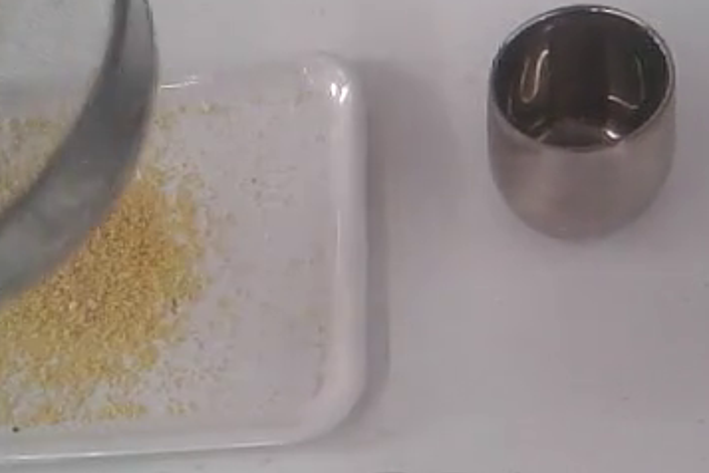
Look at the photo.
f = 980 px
Tell me how far into the scene the polished steel cup at (580, 100) sits, measured from the camera.

0.421 metres

camera to the white tray at (273, 348) distance pls

0.427 metres

How wide is the polished steel cup at (580, 100) from the gripper's point of view?

0.069 metres

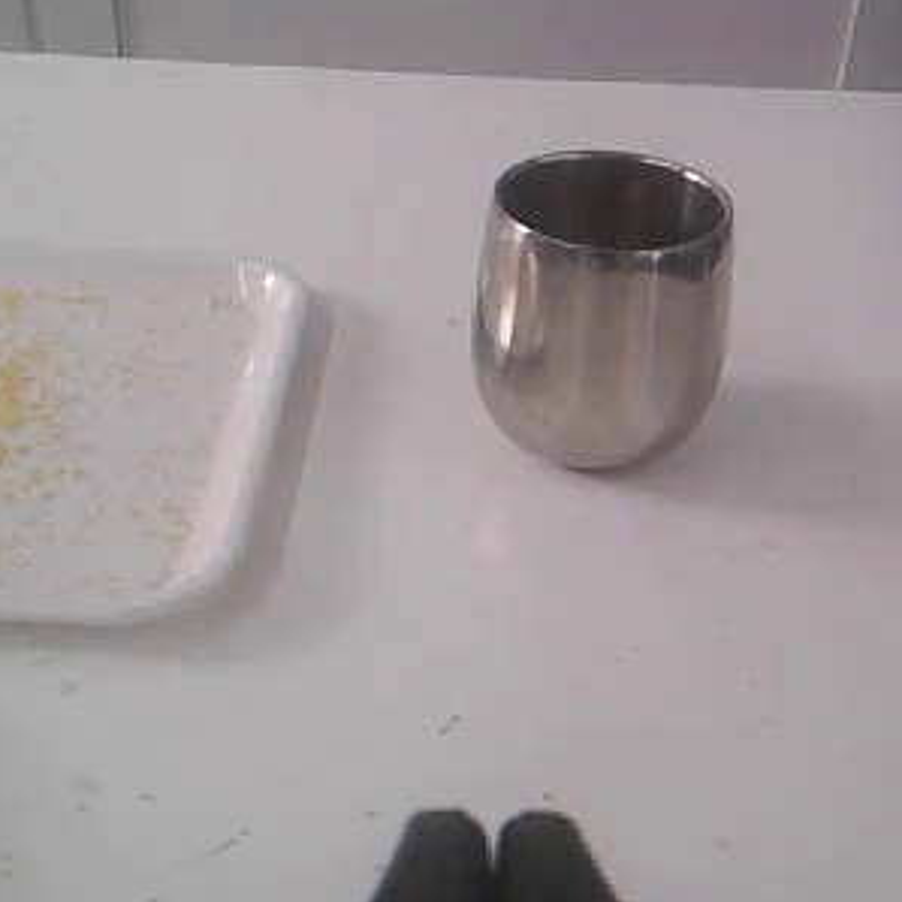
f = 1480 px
Tell me how far into the scene the polished steel cup at (635, 218) sits, measured from the camera.

0.453 metres

camera to the white tray at (113, 520) distance pls

0.420 metres

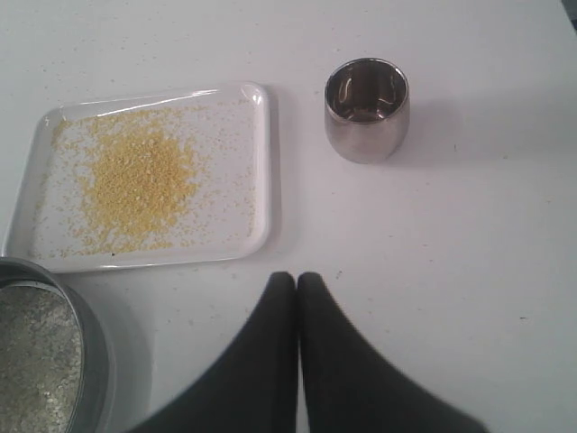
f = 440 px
Tell me how far into the scene the white tray at (227, 220) sits, measured from the camera.

0.425 metres

camera to the polished steel cup at (367, 89) distance pls

0.409 metres

